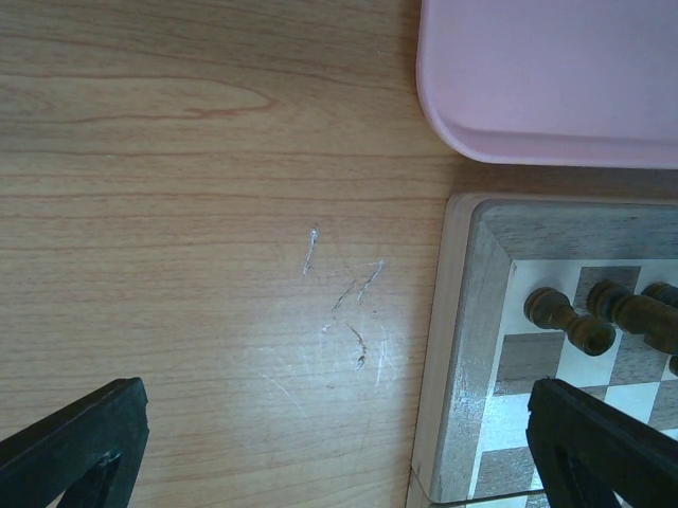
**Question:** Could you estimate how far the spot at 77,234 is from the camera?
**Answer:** 15.0 centimeters from the camera.

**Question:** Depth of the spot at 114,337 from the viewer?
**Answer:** I'd estimate 16.4 centimeters.

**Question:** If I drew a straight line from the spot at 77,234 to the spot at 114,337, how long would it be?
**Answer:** Estimated: 4.3 centimeters.

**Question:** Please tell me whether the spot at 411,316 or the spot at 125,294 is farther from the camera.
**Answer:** It's the spot at 411,316.

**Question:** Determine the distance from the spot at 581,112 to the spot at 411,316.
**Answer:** roughly 11.4 centimeters

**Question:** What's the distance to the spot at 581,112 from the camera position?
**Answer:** Estimated at 17.4 centimeters.

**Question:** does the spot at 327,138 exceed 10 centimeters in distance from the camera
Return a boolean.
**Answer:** true

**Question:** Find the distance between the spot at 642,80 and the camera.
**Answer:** I'd say 17.6 centimeters.

